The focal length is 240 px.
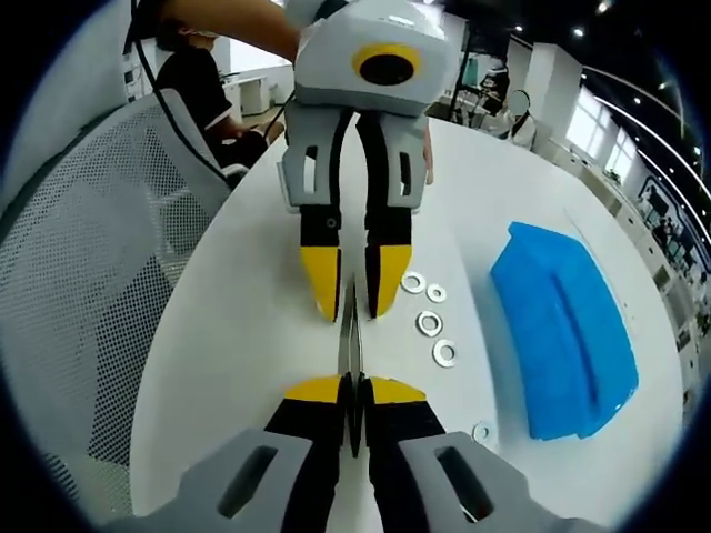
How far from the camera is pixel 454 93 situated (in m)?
1.366

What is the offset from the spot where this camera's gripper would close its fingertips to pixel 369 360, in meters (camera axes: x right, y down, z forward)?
(0.003, -0.008, 0.010)

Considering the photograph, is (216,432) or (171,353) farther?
(171,353)

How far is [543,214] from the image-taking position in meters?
0.295

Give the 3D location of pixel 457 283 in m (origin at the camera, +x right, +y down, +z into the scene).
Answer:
(0.082, 0.009, 0.181)

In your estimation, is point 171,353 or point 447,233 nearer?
point 171,353

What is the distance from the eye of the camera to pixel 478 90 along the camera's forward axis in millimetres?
1213

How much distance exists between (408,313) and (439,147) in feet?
1.272

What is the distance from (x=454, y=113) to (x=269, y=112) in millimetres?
3104

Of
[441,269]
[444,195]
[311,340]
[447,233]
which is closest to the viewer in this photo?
[311,340]

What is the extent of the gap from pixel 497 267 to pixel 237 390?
0.216 m

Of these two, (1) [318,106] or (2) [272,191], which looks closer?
(1) [318,106]

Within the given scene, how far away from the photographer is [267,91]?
9.820ft

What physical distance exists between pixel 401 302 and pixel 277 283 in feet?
0.298

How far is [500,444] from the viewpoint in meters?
0.099

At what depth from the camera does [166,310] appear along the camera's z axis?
0.136 meters

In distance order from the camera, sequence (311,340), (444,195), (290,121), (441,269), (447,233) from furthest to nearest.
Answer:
(444,195)
(447,233)
(441,269)
(311,340)
(290,121)

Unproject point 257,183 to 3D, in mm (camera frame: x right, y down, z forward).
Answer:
(-120, -106, 251)

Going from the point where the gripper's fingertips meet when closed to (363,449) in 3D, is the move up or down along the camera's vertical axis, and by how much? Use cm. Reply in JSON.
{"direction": "down", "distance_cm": 3.5}

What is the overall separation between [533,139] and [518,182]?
194.2 cm

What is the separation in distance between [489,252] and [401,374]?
15.6 cm

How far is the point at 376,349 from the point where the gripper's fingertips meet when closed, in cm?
2.2

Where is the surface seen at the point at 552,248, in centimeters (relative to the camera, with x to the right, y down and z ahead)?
(19.0, -2.3, 17.0)

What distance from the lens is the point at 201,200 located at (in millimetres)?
213

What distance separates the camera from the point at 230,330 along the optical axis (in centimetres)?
13.6

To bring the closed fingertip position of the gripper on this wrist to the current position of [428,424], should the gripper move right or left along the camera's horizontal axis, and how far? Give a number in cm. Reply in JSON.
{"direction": "right", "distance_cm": 2.0}

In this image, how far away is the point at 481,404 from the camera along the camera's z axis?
119mm
